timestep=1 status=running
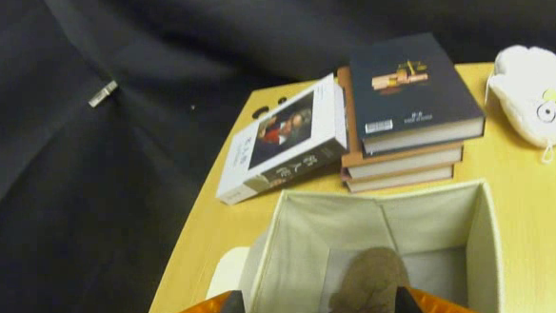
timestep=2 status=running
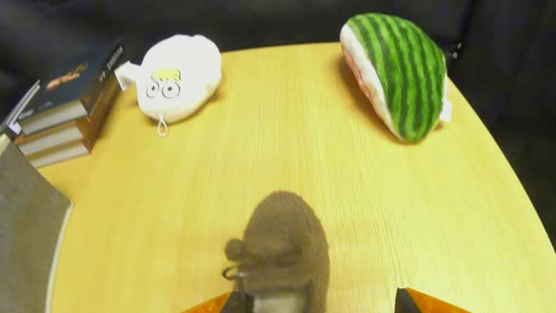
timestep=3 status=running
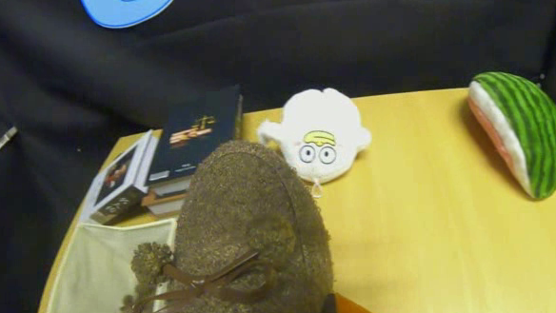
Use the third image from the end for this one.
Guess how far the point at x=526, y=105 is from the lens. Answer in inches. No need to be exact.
13 in
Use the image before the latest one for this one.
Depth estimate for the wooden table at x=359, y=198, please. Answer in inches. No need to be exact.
14 in
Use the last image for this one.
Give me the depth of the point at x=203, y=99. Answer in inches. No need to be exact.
26 in
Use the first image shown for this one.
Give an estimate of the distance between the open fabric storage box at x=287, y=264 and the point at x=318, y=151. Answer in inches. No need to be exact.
8 in
